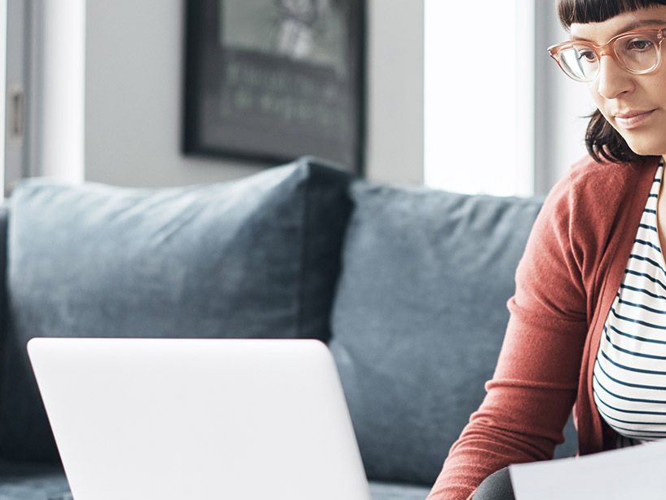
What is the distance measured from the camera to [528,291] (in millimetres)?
1385

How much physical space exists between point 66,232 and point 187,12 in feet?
2.83

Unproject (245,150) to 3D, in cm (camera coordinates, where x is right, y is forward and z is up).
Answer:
(-19, 306, 22)

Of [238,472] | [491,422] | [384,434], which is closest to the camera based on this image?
[238,472]

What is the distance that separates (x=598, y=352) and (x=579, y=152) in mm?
2975

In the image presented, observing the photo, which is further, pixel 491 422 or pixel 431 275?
pixel 431 275

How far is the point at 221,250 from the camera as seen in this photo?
6.87 ft

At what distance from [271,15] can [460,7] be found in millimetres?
1069

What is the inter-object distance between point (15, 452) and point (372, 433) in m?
0.58

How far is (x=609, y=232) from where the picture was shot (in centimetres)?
134

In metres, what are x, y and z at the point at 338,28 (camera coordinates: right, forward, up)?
(0.01, 3.30, 0.53)

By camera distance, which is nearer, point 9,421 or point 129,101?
point 9,421

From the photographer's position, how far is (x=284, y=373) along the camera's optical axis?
885mm

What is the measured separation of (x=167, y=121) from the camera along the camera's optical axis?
9.52 feet

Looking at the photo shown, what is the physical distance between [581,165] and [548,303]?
0.16m

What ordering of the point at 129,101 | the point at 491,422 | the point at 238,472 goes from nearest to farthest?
the point at 238,472 < the point at 491,422 < the point at 129,101

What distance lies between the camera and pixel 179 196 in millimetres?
2213

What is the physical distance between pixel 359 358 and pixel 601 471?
50.1 inches

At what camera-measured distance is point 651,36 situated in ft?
3.94

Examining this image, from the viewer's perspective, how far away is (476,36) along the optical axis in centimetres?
411

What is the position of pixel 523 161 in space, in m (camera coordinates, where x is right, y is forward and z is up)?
(0.59, 4.22, 0.27)

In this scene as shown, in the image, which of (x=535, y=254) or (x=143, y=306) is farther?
(x=143, y=306)

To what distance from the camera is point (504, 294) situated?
192 cm
